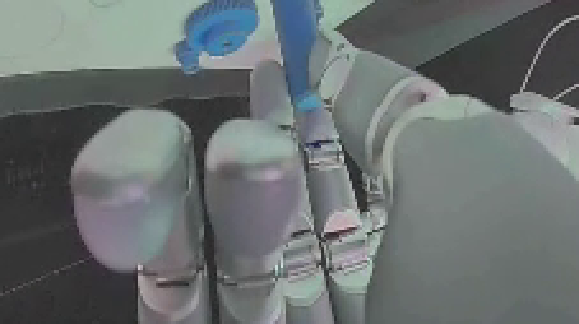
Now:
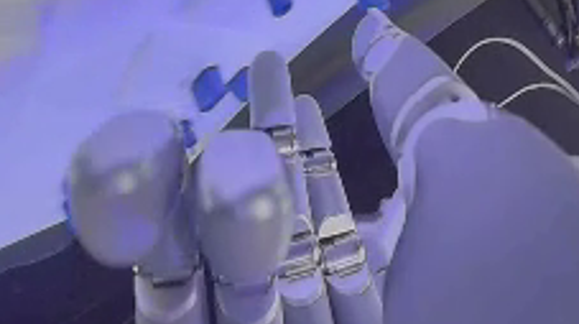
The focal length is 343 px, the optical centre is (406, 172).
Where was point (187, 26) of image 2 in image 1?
out of view
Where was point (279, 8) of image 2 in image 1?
out of view
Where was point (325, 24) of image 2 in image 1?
out of view
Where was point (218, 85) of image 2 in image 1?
out of view
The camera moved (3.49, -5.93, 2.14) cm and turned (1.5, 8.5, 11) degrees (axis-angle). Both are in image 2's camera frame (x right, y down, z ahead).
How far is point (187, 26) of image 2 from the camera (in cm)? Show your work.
Match in image 1: out of view, so can't triangulate
Depth by eye ≈ 16.0 cm
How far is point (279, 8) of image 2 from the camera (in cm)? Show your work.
Match in image 1: out of view, so can't triangulate
Depth by eye ≈ 16.3 cm
